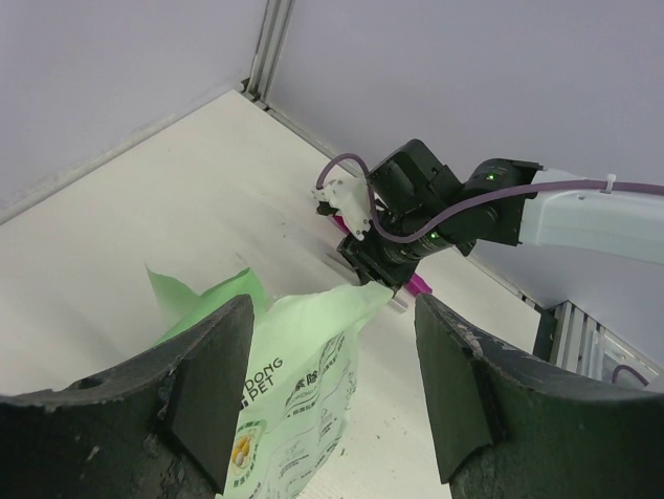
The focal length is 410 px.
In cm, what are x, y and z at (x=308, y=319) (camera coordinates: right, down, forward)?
(-1.7, 5.1, 29.9)

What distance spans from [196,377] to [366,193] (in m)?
0.41

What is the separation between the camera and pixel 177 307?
0.832 feet

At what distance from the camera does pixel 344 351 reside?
0.39m

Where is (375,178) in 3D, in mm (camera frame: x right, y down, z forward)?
(45, -74, 426)

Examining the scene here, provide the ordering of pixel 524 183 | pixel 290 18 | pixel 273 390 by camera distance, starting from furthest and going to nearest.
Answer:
pixel 290 18, pixel 524 183, pixel 273 390

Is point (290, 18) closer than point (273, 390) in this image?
No

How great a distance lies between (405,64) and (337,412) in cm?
53.0

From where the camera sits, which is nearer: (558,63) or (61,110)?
(61,110)

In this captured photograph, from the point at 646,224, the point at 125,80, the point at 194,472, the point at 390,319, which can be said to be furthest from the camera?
the point at 390,319

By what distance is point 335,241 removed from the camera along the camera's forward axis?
64.9 centimetres

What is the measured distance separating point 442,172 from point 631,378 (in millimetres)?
613

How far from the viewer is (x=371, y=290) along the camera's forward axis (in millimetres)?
379

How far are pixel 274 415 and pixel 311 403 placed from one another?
0.146ft

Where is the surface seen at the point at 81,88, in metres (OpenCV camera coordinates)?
(-0.287, -0.184, 0.467)

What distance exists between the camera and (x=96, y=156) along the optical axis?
1.841 feet

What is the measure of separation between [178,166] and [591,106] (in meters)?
0.60

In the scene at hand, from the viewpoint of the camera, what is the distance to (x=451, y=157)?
0.70 metres

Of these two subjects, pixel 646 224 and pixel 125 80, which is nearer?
pixel 646 224

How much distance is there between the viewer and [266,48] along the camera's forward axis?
2.396 feet

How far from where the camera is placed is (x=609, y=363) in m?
0.72

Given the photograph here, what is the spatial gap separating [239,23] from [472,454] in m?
0.71

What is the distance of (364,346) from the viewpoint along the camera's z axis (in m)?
0.57
